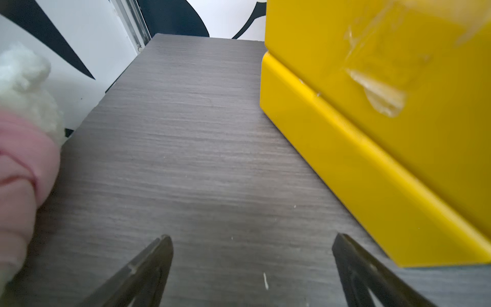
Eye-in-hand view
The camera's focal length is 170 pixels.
If I want the fingers aimed exactly at the drawer near [396, 60], how do I shift them without going forward? -> Roughly 7.5cm right and 8.6cm up.
Given the gripper's current pointing direction, how far ahead of the fingertips is the drawer near [396, 60]? -> Something like 3.5cm.
